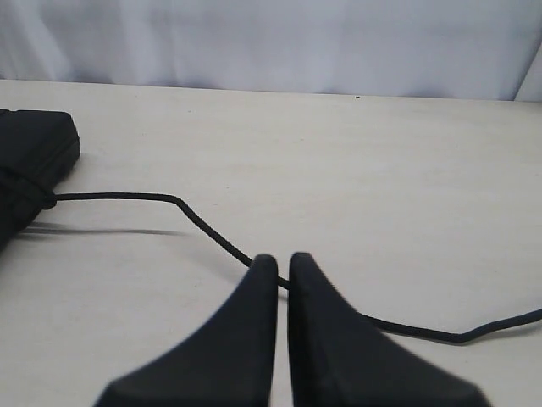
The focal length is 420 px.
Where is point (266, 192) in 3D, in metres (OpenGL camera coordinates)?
(-0.004, -0.006, -0.474)

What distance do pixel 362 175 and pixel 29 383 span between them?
386 millimetres

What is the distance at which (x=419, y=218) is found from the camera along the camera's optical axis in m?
0.447

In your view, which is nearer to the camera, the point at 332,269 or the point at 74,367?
the point at 74,367

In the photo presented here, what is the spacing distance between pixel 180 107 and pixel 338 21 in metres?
0.275

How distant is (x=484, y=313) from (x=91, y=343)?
0.312m

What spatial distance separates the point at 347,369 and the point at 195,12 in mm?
664

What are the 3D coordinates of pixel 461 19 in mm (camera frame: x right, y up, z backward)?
(290, 254, -638)

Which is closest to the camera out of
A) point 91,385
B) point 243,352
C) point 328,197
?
point 243,352

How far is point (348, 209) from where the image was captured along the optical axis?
1.493ft

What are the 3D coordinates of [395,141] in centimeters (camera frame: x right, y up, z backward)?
(17.4, 6.4, -58.4)

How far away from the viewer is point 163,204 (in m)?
0.448

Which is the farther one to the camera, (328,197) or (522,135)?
(522,135)

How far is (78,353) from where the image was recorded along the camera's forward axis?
304 millimetres

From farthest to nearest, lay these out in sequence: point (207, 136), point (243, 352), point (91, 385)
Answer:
point (207, 136)
point (91, 385)
point (243, 352)

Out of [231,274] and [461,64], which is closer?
[231,274]

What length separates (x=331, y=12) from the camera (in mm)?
634

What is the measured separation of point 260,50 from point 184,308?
461 millimetres

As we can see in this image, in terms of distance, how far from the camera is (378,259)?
0.395 meters

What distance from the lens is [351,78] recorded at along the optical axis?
0.696 meters

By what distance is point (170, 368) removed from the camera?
0.061 m

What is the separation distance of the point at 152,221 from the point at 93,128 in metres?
0.227

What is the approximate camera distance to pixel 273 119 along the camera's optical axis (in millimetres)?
625
